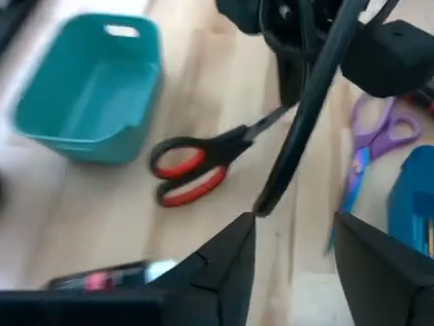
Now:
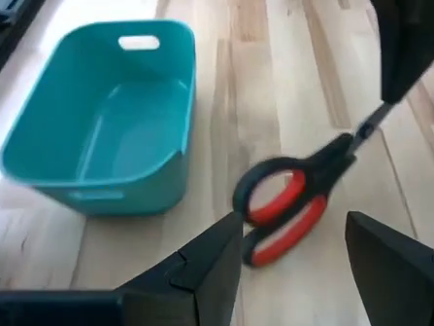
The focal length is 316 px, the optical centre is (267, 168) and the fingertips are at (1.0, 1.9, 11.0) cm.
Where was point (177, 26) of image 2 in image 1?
[149, 24]
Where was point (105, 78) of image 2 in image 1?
[97, 55]
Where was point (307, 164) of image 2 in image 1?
[206, 144]
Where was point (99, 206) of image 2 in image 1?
[77, 154]
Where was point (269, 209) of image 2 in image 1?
[175, 170]
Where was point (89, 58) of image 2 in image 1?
[85, 41]
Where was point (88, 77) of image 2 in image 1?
[83, 55]
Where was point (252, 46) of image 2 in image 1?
[221, 38]
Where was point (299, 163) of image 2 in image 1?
[199, 142]
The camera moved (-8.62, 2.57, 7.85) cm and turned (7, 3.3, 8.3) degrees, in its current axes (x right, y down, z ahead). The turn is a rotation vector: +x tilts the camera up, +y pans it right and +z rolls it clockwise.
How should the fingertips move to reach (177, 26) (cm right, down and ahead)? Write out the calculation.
Match in image 1: (149, 24)
Lens distortion: small
Corrected for the turn = (149, 24) rotated by (-7, -3.3, -8.3) degrees = (117, 84)
Parallax in x = 117 − 177 = -60 px
Pixels from centre = 117 − 267 = -150 px
Depth = (focal length × move right − pixels from centre × move ahead) ÷ parallax = (316 × (-8.62) − (-150) × 7.85) ÷ (-60) = (-2723.92 − (-1177.5)) ÷ (-60) = -1546.42 ÷ (-60) = 25.8 cm
Right of the camera = (x − centre x) × depth ÷ focal length = (177 − 267) × 25.8 ÷ 316 = -7.3 cm
Down from the camera = (y − centre y) × depth ÷ focal length = (26 − 168) × 25.8 ÷ 316 = -11.6 cm
Offset = (right, down, depth) − fingertips = (-7.3, -11.6, 25.8) − (1.0, 1.9, 11.0) = (-8.3, -13.5, 14.8) cm
Between the fingers? no
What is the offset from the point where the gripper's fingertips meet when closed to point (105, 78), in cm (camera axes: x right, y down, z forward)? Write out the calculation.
Match in image 1: (97, 55)
Lens distortion: small
Corrected for the turn = (97, 55) rotated by (-7, -3.3, -8.3) degrees = (67, 120)
Parallax in y = 120 − 78 = 42 px
Pixels from centre = 120 − 168 = -48 px
Depth = (focal length × move down − pixels from centre × move ahead) ÷ parallax = (316 × 2.57 − (-48) × 7.85) ÷ 42 = (812.12 − (-376.8)) ÷ 42 = 1188.92 ÷ 42 = 28.3 cm
Right of the camera ≈ -14.7 cm
Down from the camera ≈ -8.2 cm
Offset = (right, down, depth) − fingertips = (-14.7, -8.2, 28.3) − (1.0, 1.9, 11.0) = (-15.7, -10.1, 17.3) cm
Between the fingers? no
